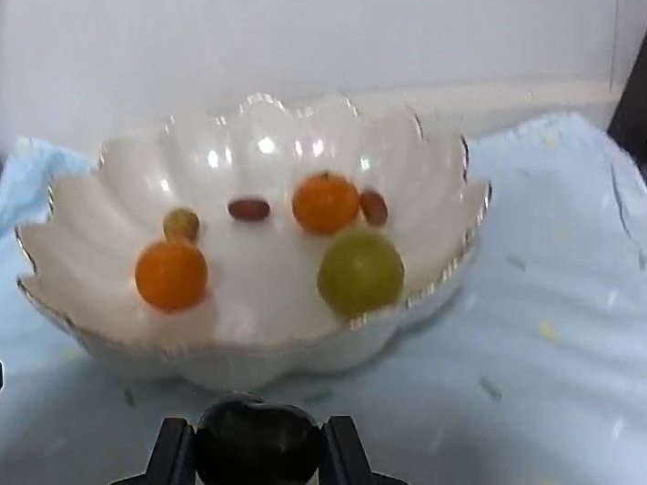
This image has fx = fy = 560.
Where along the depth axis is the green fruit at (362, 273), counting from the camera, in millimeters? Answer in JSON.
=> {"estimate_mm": 289}
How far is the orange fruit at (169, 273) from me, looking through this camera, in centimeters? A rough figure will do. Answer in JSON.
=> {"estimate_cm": 33}
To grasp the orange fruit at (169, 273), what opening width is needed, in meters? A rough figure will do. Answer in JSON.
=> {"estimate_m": 0.04}
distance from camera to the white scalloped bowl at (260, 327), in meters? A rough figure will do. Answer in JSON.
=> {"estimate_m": 0.32}
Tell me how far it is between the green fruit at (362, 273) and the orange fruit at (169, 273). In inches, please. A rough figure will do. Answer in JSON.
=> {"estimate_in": 4}
